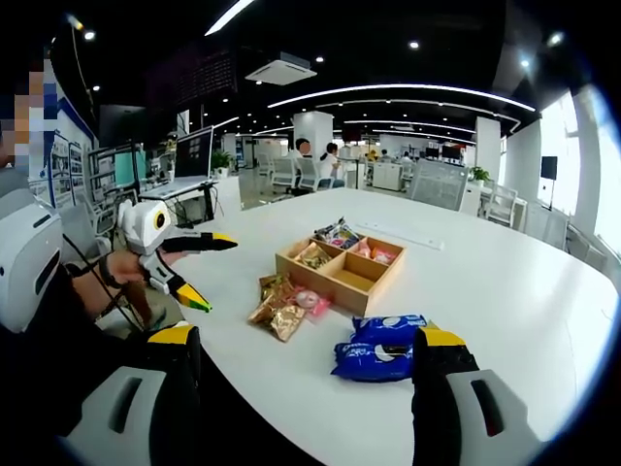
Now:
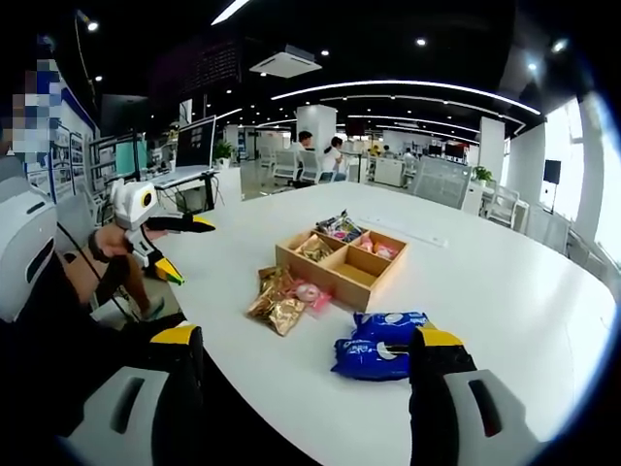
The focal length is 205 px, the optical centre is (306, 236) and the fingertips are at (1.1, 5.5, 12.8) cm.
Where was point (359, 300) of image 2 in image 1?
[358, 305]
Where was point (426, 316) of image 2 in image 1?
[423, 319]
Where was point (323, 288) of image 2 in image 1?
[322, 295]
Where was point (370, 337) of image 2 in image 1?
[368, 340]
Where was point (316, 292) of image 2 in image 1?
[315, 299]
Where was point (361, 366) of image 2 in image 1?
[360, 368]
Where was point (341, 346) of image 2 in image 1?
[340, 349]
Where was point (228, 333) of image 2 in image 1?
[231, 341]
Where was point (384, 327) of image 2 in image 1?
[382, 330]
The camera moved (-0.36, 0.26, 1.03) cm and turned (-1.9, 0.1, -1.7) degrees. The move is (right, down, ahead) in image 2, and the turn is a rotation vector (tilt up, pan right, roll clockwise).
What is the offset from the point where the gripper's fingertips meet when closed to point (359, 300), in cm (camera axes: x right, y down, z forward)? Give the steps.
In image 1: (358, 305)
Lens distortion: small
Corrected for the turn = (358, 305) rotated by (1.9, -0.1, 1.7) degrees = (355, 299)
Disparity in x = 355 - 359 = -4 px, too small to triangulate
Estimated depth: about 29.2 cm
Right of the camera: about 8.0 cm
Down from the camera: about 9.6 cm
Offset = (right, down, depth) - fingertips = (8.0, 9.6, 29.2) - (1.1, 5.5, 12.8) = (6.9, 4.1, 16.4) cm
Would the fingertips close on that exact spot? no
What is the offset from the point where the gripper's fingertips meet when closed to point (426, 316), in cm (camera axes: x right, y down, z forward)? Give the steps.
In image 1: (423, 319)
Lens distortion: too large to triangulate
Estimated depth: about 23.6 cm
Right of the camera: about 16.9 cm
Down from the camera: about 11.3 cm
Offset = (right, down, depth) - fingertips = (16.9, 11.3, 23.6) - (1.1, 5.5, 12.8) = (15.8, 5.8, 10.8) cm
Would the fingertips close on that exact spot? no
